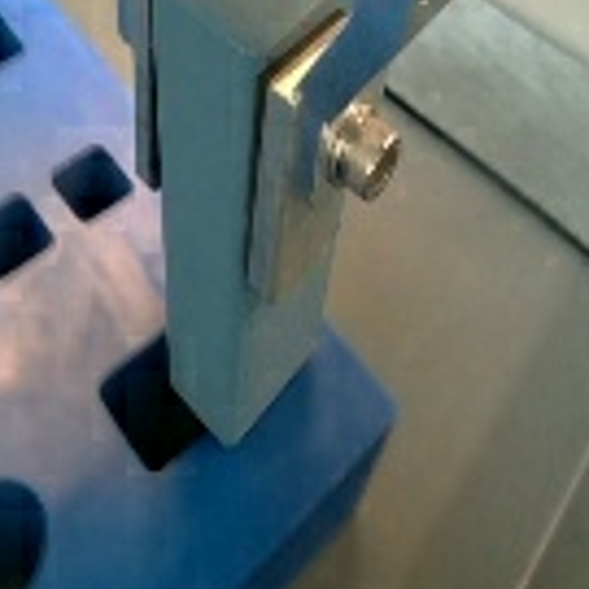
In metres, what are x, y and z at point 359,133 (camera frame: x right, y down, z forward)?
(0.010, -0.020, 0.116)

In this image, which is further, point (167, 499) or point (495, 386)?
point (495, 386)

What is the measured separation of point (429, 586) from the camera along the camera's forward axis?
236 millimetres

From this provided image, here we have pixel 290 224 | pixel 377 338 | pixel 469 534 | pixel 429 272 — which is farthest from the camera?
pixel 429 272

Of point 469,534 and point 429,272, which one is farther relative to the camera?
point 429,272

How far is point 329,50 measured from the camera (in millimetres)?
109

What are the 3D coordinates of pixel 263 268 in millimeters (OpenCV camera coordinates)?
(-6, -4, 137)

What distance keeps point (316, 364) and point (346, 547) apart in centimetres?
5.7

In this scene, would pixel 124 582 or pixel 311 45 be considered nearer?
pixel 311 45

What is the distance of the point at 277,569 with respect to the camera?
195 mm

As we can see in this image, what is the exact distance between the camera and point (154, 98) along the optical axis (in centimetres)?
13.4

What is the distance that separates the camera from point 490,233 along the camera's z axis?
330mm

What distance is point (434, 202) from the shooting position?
0.333 metres

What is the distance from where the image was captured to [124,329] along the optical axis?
0.663ft

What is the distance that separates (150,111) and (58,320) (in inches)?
3.27

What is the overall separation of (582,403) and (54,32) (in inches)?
9.34

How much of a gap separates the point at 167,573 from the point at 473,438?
0.143 meters

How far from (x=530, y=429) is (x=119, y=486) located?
0.557 ft

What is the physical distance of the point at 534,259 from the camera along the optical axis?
1.070ft

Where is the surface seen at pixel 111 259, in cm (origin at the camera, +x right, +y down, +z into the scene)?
(-5.9, -0.9, 21.4)

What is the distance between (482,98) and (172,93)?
252 millimetres

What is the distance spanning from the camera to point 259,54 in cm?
11.2

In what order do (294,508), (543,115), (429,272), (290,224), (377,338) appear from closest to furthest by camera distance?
(290,224) → (294,508) → (377,338) → (429,272) → (543,115)
